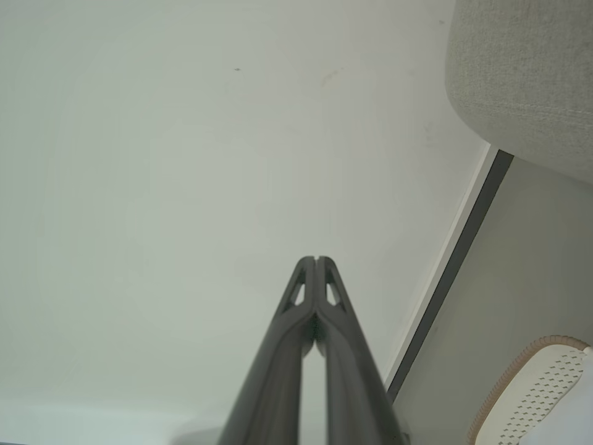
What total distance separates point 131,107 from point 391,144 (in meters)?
0.500

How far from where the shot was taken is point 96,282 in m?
0.741

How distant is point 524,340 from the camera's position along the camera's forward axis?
52.5cm

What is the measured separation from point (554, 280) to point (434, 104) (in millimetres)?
399

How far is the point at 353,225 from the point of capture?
2.292 feet

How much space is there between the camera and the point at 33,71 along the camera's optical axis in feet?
1.816

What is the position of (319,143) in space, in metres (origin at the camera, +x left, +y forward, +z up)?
(-0.046, 0.619, 0.158)

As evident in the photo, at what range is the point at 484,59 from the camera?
10.35 inches

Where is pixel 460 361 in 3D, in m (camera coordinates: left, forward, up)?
(-0.404, 0.689, -0.343)

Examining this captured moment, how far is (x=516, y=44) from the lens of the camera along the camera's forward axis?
0.726ft

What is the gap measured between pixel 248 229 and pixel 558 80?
591mm

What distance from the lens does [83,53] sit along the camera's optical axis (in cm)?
54.7

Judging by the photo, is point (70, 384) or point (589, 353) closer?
point (589, 353)

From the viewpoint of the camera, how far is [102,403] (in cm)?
92.6

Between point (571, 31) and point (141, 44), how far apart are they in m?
0.596

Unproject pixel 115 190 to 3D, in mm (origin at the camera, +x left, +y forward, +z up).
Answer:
(370, 650, 66)

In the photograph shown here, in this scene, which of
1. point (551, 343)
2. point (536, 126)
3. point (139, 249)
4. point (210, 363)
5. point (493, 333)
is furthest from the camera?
point (210, 363)

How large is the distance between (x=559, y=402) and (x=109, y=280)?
3.031 feet

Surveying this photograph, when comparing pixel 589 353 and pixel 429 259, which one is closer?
pixel 589 353

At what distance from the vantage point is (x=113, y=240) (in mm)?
698

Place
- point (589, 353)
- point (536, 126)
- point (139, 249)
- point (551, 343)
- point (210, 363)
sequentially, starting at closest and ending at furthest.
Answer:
1. point (536, 126)
2. point (589, 353)
3. point (551, 343)
4. point (139, 249)
5. point (210, 363)

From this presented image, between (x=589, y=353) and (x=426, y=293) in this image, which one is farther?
(x=426, y=293)

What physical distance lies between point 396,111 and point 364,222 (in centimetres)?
24.1
